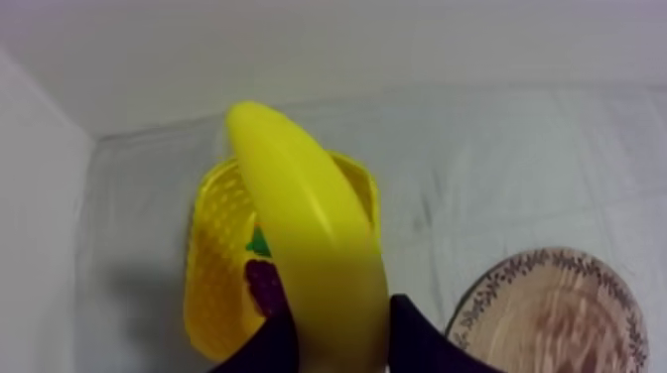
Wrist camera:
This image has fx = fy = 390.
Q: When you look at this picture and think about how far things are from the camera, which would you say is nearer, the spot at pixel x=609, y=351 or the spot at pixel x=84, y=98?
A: spot at pixel x=609, y=351
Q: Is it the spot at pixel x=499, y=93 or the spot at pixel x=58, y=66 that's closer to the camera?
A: spot at pixel x=58, y=66
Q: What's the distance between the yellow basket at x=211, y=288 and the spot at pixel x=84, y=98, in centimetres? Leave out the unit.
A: 35.4
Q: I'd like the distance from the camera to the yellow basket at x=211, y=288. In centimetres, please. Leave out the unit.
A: 37.1
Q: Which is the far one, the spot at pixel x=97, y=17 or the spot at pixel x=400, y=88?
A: spot at pixel x=400, y=88
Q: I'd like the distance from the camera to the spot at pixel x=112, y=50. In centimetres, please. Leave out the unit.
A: 40.7
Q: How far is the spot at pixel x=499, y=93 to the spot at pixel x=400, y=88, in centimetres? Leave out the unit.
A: 16.2
